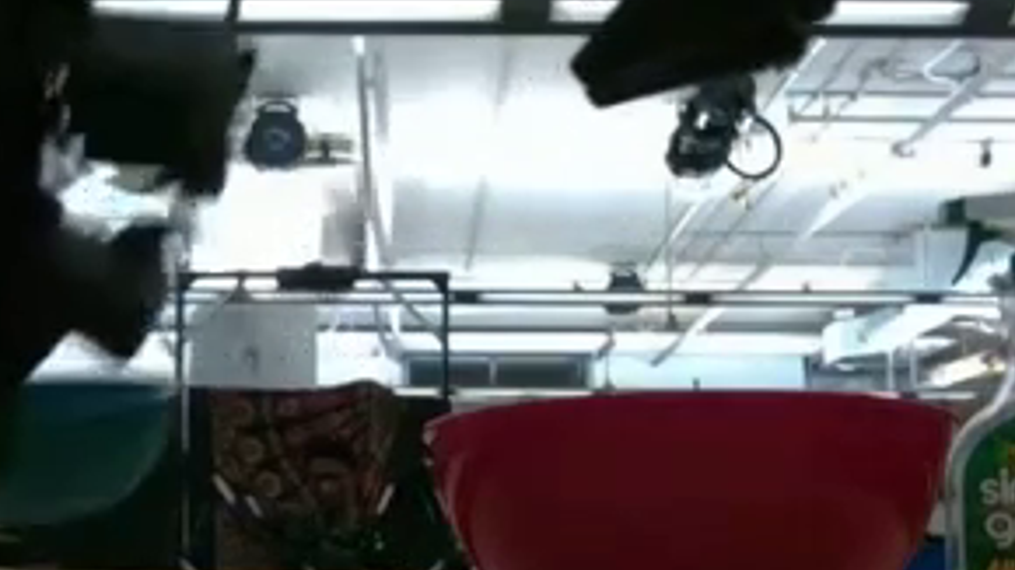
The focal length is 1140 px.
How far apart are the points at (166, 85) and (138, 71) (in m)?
0.012
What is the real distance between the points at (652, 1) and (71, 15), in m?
0.231
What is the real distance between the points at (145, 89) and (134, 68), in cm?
0.9
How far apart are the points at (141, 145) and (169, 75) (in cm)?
3.0
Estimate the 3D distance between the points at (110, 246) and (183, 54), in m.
0.092
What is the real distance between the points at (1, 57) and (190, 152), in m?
0.080
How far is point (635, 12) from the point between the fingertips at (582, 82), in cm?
4.4
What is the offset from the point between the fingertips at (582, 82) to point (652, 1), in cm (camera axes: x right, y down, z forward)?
1.9, -1.6, -4.3
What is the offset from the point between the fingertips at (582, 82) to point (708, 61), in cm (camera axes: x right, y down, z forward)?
5.5, -1.2, 1.0
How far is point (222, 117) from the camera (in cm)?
46.6
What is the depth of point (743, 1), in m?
0.410
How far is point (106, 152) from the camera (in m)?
0.466
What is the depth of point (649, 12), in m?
0.428
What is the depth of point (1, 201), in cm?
46.5
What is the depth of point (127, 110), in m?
0.456
